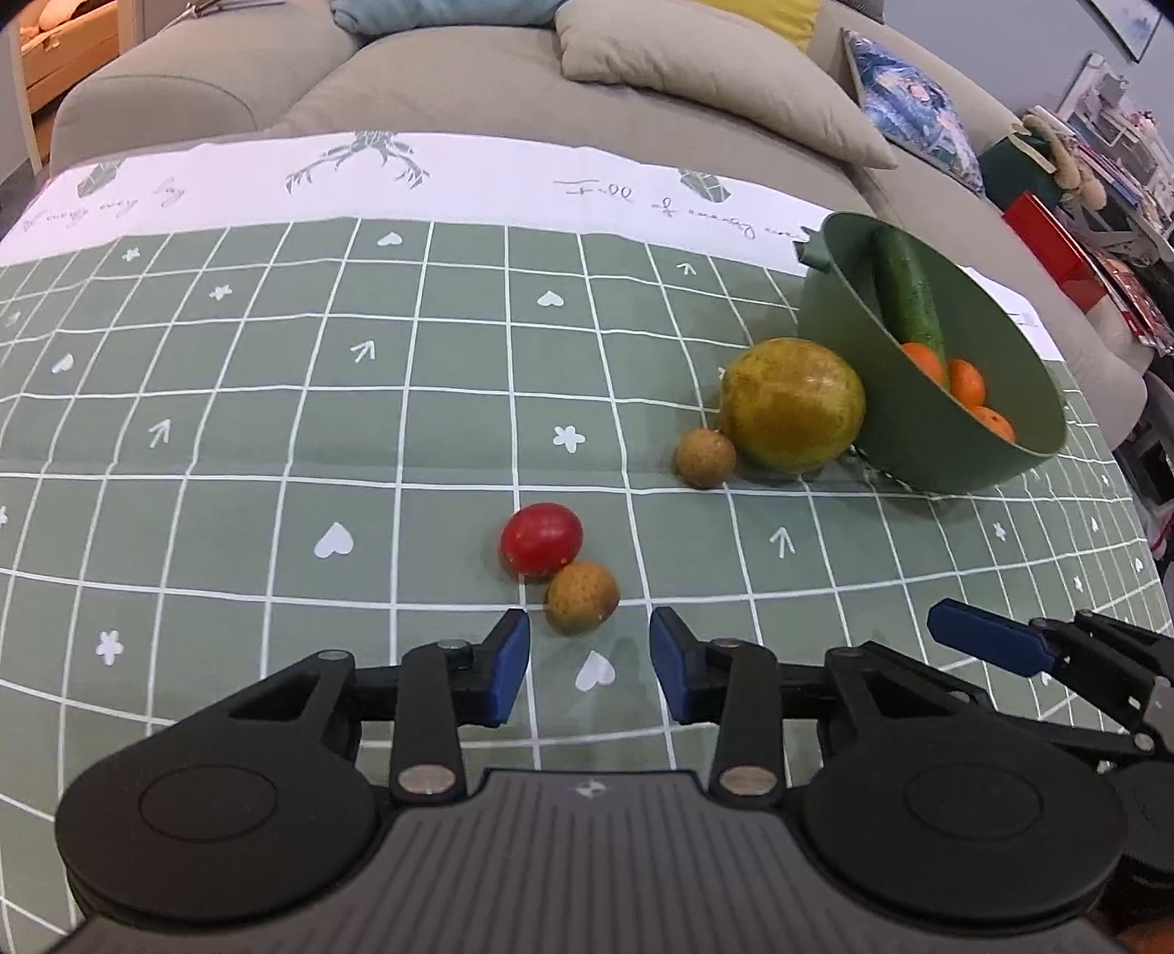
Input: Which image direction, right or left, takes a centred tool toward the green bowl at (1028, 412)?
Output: Right.
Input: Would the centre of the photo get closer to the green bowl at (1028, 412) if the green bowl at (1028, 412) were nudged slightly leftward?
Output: Yes.
